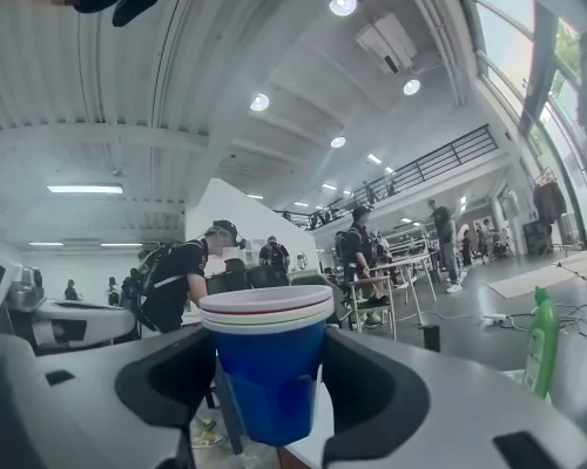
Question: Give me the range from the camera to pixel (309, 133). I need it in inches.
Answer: 240.1 in

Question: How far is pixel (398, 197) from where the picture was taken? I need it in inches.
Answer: 200.4 in

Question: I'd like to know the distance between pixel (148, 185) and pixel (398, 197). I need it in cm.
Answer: 626.7 cm

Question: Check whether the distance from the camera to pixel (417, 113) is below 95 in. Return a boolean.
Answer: False

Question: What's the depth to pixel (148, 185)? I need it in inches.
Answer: 92.4 in

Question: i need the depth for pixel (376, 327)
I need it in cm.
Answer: 195.5 cm

